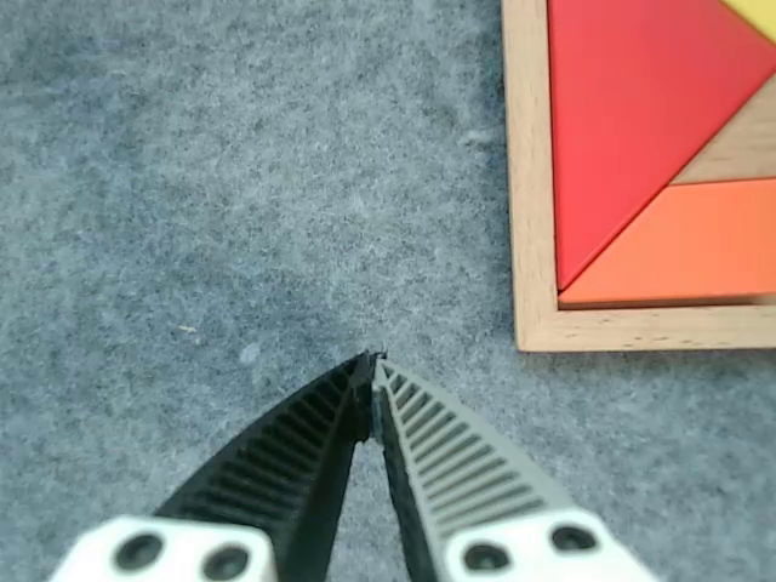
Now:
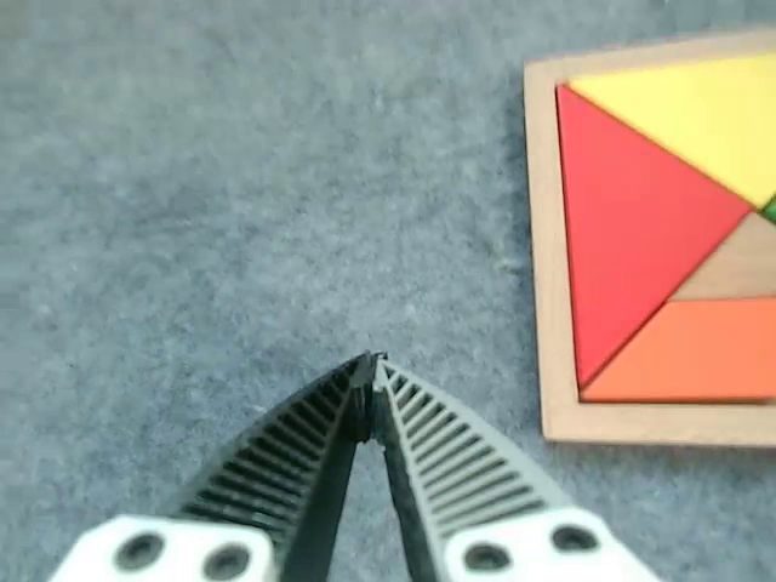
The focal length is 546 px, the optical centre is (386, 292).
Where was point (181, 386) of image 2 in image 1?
[87, 306]
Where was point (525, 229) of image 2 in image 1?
[496, 88]
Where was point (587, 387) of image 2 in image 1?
[567, 290]
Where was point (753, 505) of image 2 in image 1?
[734, 401]
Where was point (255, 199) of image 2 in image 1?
[135, 52]
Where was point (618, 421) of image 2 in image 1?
[601, 328]
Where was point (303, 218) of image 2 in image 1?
[206, 80]
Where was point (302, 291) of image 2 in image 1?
[218, 182]
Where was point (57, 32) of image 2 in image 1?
out of view
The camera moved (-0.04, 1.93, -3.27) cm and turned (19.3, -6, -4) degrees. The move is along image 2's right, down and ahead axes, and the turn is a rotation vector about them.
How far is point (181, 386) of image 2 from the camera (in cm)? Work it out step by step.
Same point in image 1: (87, 306)
Lens distortion: small
Without the rotation = (87, 306) rotated by (-19.3, 6, 4) degrees = (136, 473)
Disparity in y = 473 - 386 = 87 px
Pixels from centre = 473 - 292 = 181 px
Depth = (focal length * move down - pixels from centre * move ahead) / disparity = (546 * 1.93 - 181 * (-3.27)) / 87 = (1053.78 - (-591.87)) / 87 = 1645.65 / 87 = 18.9 cm
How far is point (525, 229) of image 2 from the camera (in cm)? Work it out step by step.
Same point in image 1: (496, 88)
Lens distortion: small
Without the rotation = (496, 88) rotated by (-19.3, 6, 4) degrees = (556, 288)
Disparity in y = 288 - 229 = 59 px
Pixels from centre = 288 - 292 = -4 px
Depth = (focal length * move down - pixels from centre * move ahead) / disparity = (546 * 1.93 - (-4) * (-3.27)) / 59 = (1053.78 - 13.08) / 59 = 1040.7 / 59 = 17.6 cm
